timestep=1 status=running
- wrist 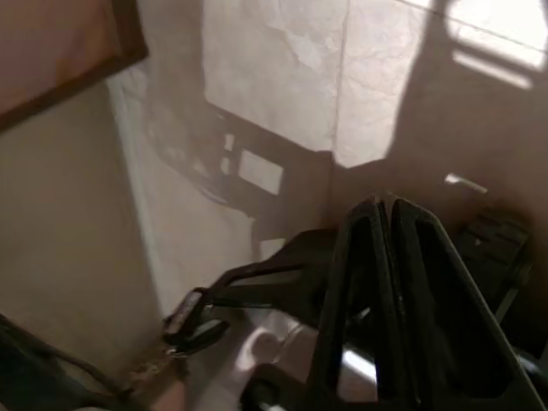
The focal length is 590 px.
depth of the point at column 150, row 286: 116.5 centimeters.
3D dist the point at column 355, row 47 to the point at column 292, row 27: 7.9 centimeters.
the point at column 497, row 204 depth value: 58.2 centimeters.
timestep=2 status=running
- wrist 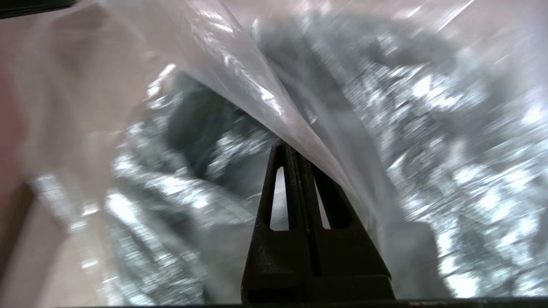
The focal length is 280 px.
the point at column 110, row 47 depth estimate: 53.2 centimeters.
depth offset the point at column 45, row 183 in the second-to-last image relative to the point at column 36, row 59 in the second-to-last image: 15.3 centimeters.
